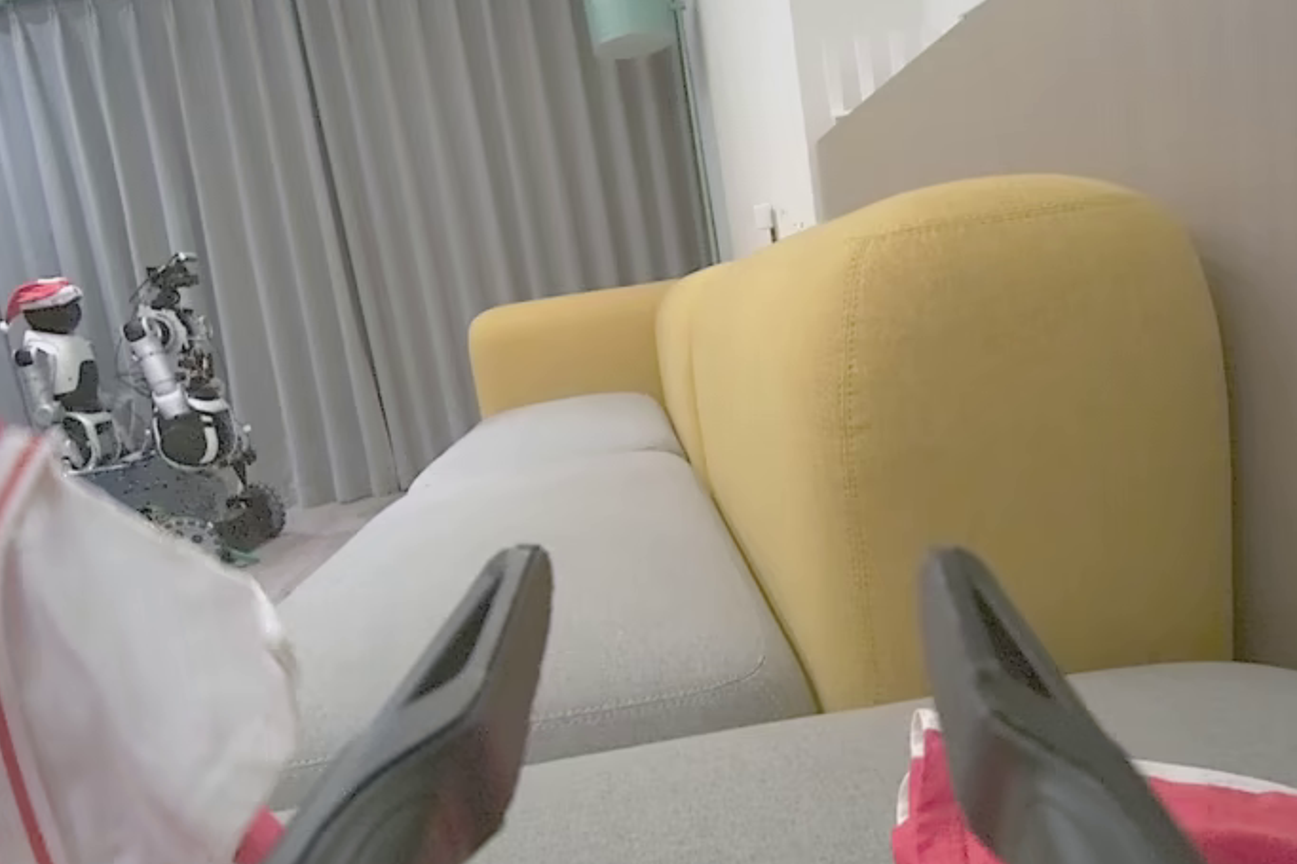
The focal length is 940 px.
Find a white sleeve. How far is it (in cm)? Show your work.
Pixel: (143, 633)
Edge pixels: (25, 721), (291, 676)
Size in pixels = √((291 - 25)² + (721 - 676)²) = 270 px
Actual size ≈ 8.2 cm
Distance from the camera = focal length · actual size / size in pixels = 940 · 8.2 / 270 = 28.5 cm
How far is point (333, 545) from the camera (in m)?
2.968
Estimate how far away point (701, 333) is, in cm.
145.3
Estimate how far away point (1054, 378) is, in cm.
63.6
